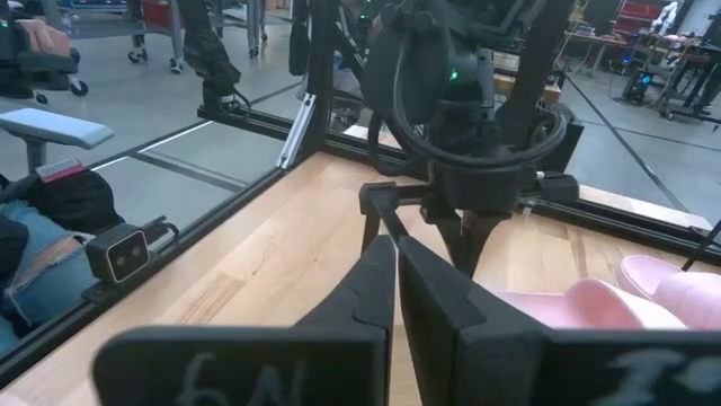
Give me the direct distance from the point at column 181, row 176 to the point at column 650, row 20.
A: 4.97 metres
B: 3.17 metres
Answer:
A
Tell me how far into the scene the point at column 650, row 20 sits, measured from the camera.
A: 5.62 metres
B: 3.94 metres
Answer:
B
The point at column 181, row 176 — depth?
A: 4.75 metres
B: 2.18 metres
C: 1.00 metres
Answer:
B
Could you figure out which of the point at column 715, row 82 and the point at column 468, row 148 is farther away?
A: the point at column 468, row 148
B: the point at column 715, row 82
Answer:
B
